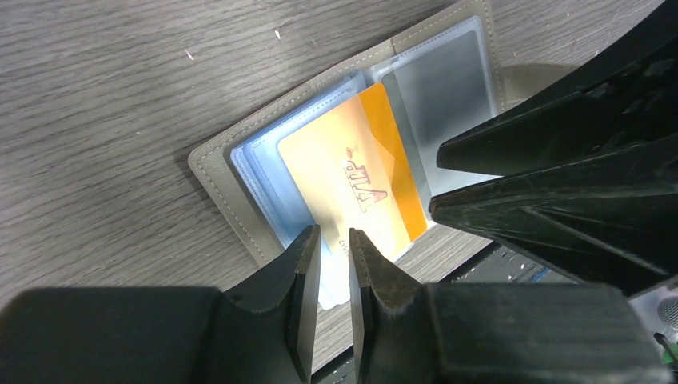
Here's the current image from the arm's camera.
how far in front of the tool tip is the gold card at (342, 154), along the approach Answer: 26 millimetres
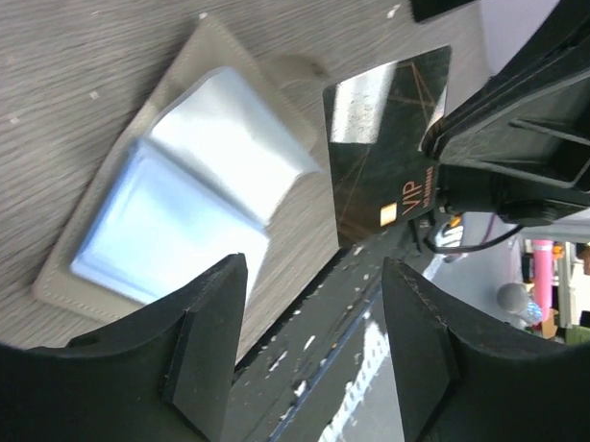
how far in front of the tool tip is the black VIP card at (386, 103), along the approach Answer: 48 millimetres
